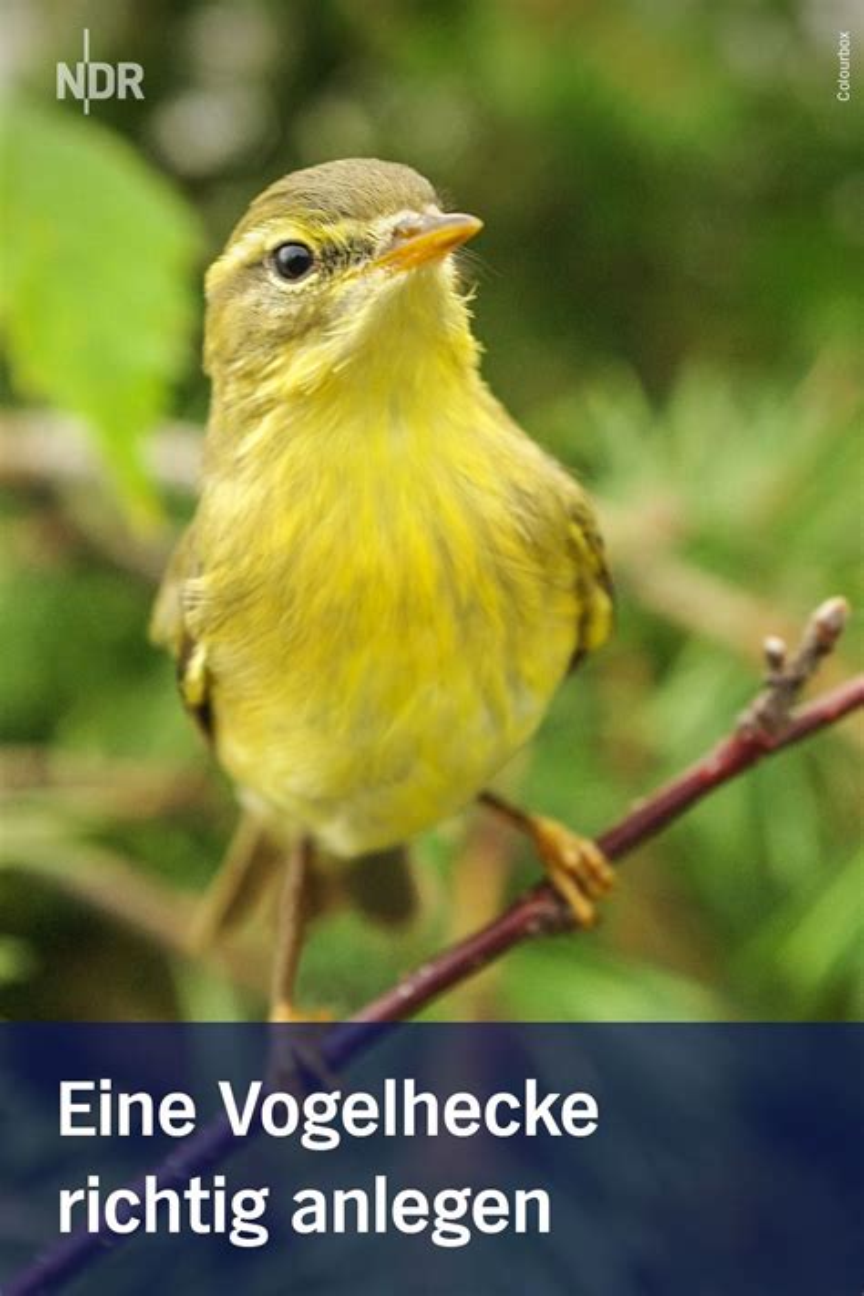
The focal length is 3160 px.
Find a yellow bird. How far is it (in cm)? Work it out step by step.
Position in the image: (372, 538)
Endpoints: (292, 1012), (336, 166)
Apparent span = √((336 − 292)² + (1012 − 166)²) = 847 px
Physical span ≈ 7.8 cm
Depth = focal length × physical span / apparent span = 3160 × 7.8 / 847 = 29.1 cm
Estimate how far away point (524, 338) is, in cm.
39.6
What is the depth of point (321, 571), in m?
0.289
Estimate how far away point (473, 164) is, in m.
0.407
